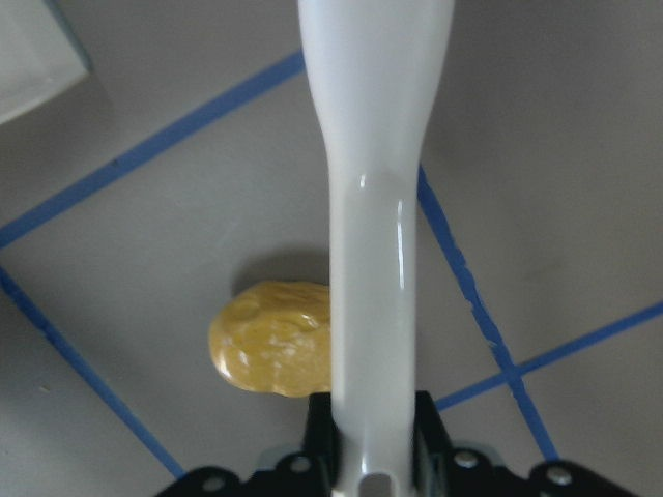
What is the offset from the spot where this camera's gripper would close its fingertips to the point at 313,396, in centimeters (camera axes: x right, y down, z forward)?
(-1.9, -1.1, -0.5)

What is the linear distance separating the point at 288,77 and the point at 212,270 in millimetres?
117

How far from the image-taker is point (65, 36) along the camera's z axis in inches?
9.01

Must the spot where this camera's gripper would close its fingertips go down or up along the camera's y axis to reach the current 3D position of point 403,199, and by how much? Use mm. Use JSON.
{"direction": "up", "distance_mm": 72}

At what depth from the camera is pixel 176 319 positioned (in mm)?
292

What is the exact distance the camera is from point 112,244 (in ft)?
0.891

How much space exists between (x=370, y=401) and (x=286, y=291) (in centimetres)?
12.6

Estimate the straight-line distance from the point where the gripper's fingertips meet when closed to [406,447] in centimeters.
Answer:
2.3

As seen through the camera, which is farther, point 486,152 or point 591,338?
point 591,338

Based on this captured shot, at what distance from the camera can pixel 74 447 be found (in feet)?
1.078

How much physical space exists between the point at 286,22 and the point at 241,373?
17.4 centimetres

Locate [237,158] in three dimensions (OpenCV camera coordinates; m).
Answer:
(-0.050, -0.048, 0.255)

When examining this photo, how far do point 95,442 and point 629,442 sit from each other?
373 mm

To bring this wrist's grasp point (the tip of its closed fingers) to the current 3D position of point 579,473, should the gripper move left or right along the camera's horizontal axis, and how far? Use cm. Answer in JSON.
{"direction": "right", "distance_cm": 4.2}

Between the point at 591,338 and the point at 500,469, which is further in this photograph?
the point at 591,338

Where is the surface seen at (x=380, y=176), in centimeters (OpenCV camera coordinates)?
(1.3, -2.0, 13.2)

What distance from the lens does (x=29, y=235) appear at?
10.54 inches

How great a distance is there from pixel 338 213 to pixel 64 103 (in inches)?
7.23

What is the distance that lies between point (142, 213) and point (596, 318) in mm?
279

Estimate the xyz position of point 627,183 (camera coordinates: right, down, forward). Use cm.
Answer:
(16.4, -3.7, 26.7)

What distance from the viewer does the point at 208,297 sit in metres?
0.287

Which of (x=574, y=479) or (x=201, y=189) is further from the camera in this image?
(x=201, y=189)

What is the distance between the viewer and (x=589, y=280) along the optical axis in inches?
11.42

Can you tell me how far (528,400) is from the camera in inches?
12.79

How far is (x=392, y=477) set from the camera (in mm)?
139

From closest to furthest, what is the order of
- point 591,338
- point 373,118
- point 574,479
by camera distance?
1. point 574,479
2. point 373,118
3. point 591,338

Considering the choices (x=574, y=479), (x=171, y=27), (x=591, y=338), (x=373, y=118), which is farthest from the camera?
(x=591, y=338)
